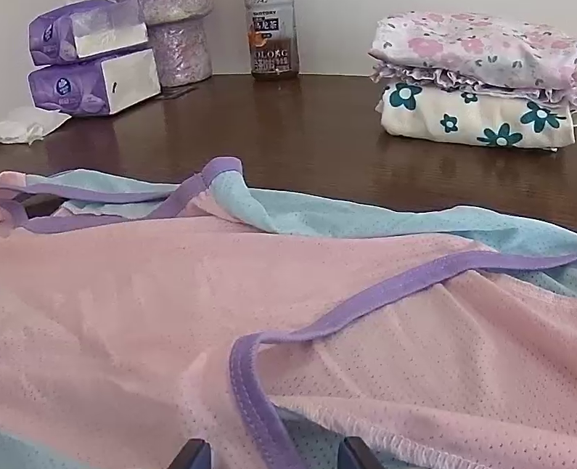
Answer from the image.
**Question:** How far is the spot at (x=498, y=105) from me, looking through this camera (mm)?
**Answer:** 398 mm

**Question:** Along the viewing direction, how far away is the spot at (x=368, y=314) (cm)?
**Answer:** 23.0 cm

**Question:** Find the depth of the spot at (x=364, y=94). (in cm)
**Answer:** 59.3 cm

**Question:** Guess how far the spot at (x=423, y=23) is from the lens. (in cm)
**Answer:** 43.3 cm

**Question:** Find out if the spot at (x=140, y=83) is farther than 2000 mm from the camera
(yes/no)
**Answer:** No

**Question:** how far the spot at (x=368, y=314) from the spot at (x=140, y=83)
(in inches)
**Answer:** 20.2 in

